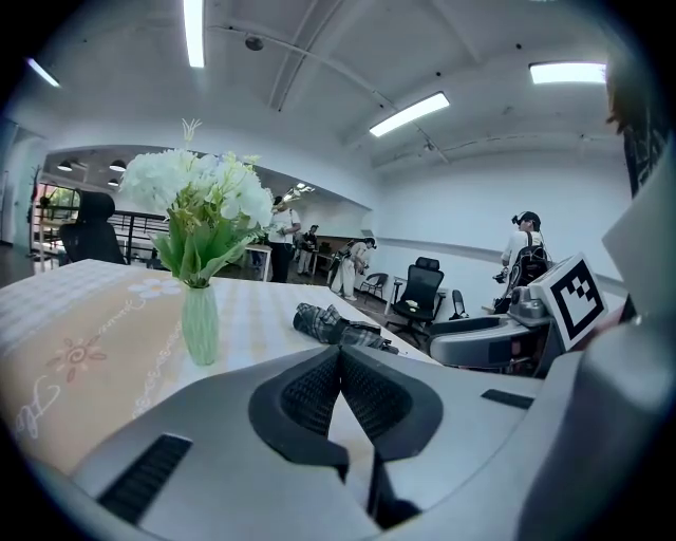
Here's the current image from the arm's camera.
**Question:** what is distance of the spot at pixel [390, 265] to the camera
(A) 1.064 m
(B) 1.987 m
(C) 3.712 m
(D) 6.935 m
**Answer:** C

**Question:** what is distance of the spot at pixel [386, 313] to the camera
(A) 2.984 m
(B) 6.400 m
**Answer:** A

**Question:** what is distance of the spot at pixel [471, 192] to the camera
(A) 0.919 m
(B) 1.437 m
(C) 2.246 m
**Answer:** C

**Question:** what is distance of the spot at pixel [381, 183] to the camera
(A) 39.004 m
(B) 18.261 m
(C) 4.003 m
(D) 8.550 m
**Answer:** C

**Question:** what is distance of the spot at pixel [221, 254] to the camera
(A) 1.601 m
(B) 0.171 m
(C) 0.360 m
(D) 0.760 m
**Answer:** B

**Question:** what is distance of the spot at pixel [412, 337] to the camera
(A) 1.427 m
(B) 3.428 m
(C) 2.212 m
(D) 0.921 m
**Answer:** C

